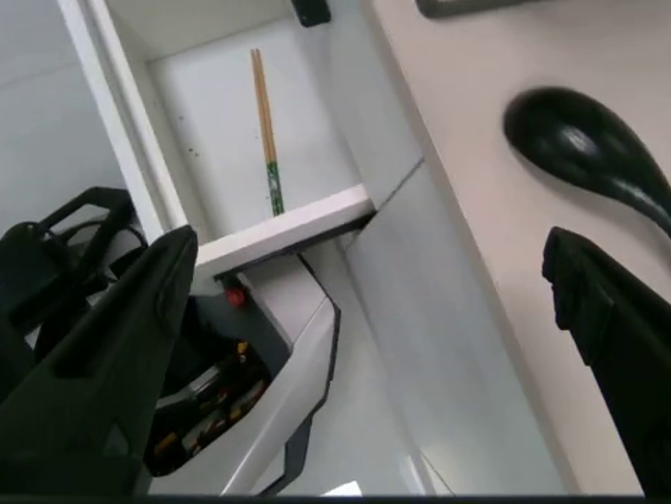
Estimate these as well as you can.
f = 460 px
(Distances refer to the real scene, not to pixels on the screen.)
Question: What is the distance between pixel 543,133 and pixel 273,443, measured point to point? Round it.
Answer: approximately 0.67 m

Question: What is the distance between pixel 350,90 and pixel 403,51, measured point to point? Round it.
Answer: approximately 0.15 m

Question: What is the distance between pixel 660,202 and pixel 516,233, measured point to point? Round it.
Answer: approximately 0.06 m

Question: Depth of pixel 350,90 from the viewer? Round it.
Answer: approximately 0.35 m

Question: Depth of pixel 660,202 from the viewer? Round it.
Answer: approximately 0.18 m

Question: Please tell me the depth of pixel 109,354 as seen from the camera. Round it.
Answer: approximately 0.08 m

